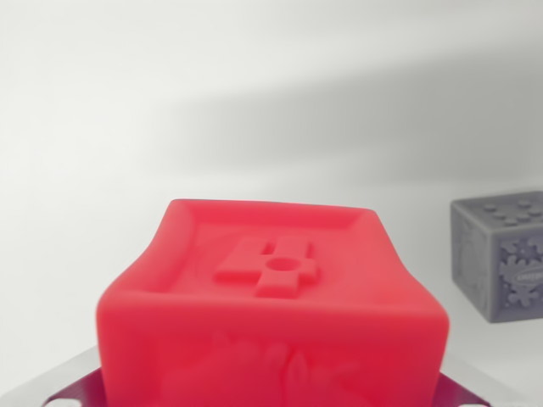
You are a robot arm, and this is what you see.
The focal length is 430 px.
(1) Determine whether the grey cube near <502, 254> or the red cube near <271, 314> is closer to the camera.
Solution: The red cube.
